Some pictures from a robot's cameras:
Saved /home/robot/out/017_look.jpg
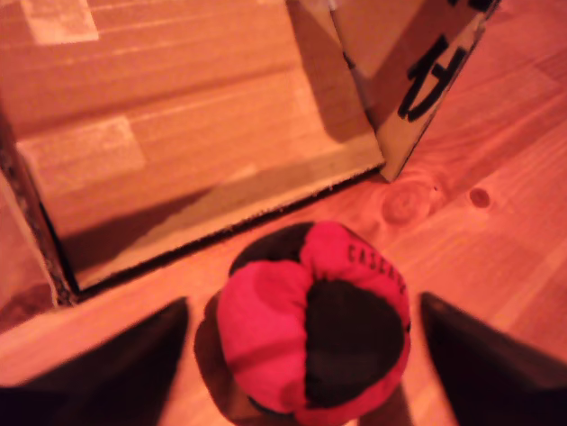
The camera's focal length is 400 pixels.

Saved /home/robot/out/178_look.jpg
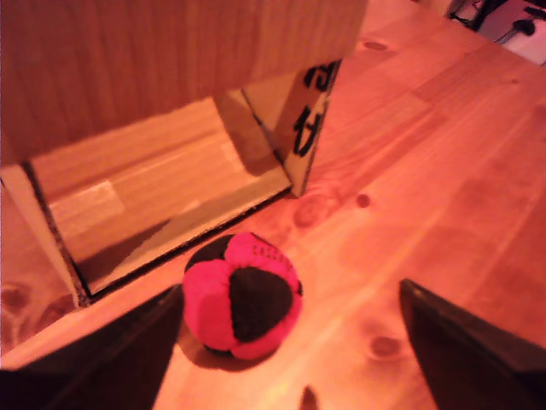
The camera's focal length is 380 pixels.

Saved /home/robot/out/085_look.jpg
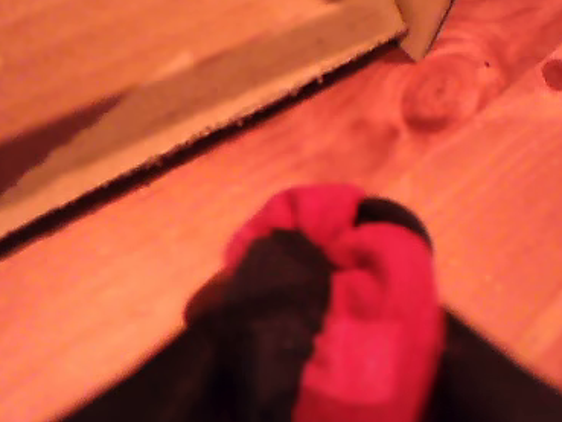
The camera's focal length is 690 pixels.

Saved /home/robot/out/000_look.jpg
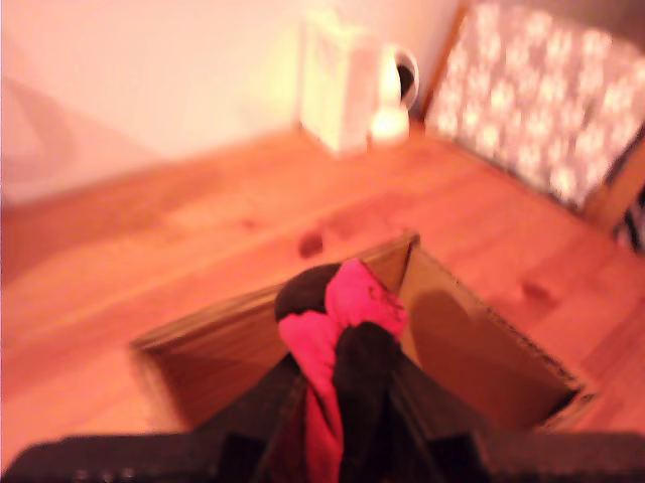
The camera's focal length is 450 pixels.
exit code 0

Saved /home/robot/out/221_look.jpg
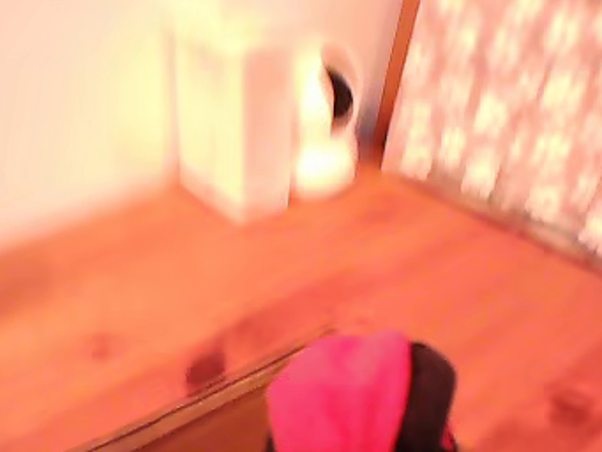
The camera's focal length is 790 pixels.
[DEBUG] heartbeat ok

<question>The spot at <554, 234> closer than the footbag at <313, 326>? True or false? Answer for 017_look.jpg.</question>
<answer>False</answer>
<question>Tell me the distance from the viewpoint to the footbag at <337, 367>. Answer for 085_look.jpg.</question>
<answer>The depth is 3.6 inches.</answer>
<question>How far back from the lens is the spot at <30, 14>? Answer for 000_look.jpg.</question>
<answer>15.7 inches.</answer>
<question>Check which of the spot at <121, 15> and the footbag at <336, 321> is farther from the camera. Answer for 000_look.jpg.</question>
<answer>The spot at <121, 15>, it's more distant.</answer>
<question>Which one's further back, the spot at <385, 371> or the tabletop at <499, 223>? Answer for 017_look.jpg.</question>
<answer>The tabletop at <499, 223>, I'd say.</answer>
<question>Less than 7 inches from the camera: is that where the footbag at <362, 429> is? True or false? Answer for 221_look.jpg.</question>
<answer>True</answer>
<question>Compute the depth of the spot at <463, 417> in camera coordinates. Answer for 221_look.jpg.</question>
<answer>The depth is 19.2 inches.</answer>
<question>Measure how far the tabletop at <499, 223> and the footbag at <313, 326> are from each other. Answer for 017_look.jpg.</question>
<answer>They're about 5.3 inches apart.</answer>
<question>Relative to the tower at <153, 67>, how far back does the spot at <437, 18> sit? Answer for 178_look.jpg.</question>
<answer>About 14.7 inches further away.</answer>
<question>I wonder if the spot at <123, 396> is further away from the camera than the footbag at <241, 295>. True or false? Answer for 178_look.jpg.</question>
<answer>False</answer>
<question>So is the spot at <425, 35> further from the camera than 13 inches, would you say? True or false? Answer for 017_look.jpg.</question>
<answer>False</answer>
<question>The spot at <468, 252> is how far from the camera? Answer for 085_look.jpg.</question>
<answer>Around 6.7 inches.</answer>
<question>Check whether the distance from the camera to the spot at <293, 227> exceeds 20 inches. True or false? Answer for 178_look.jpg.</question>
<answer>False</answer>
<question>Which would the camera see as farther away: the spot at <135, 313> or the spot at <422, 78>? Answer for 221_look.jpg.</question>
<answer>The spot at <422, 78> is further.</answer>
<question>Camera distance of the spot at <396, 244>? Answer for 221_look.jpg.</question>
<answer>About 25.8 inches from the camera.</answer>
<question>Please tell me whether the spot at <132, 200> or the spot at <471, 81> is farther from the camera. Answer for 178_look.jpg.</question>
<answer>I think the spot at <471, 81>.</answer>
